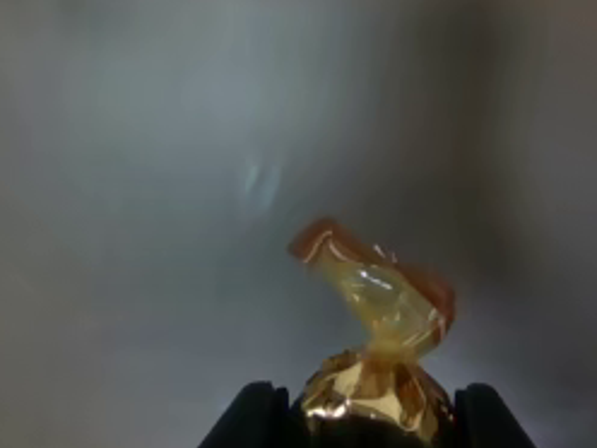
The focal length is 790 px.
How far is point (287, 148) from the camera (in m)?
0.19
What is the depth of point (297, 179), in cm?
18.9
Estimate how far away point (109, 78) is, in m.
0.19
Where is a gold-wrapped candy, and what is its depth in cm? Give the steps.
Location: (376, 413)
Opposite edges: (304, 395), (444, 395)
Apparent size = 444 - 304 = 140 px
Real size: about 1.5 cm
Depth = focal length * real size / apparent size = 790 * 1.5 / 140 = 8.5 cm
